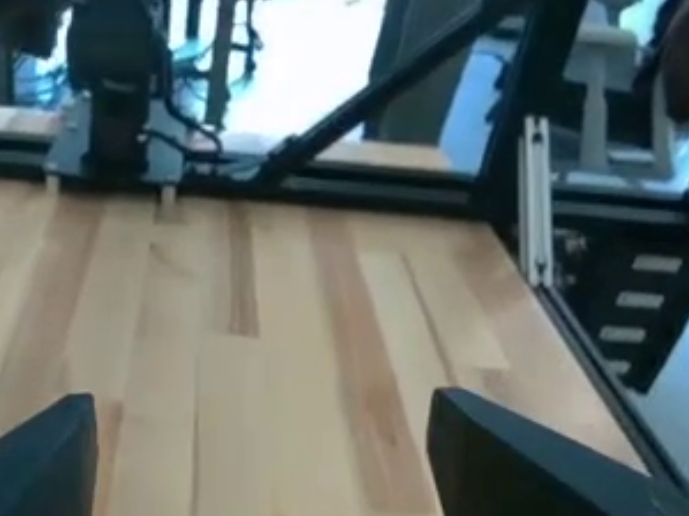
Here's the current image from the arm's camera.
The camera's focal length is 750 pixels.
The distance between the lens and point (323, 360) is 52 centimeters.
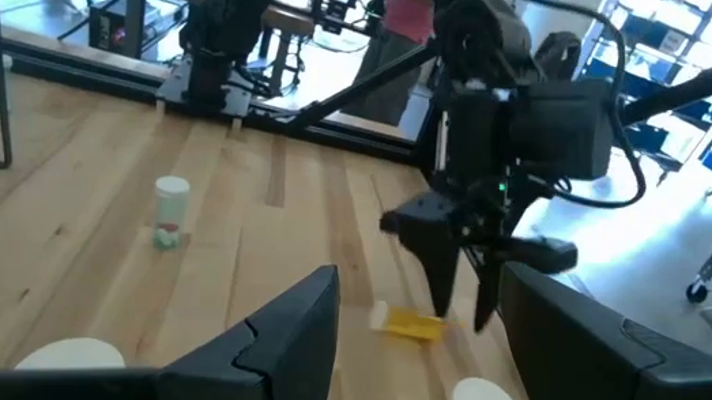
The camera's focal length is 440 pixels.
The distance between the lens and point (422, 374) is 36 centimeters.
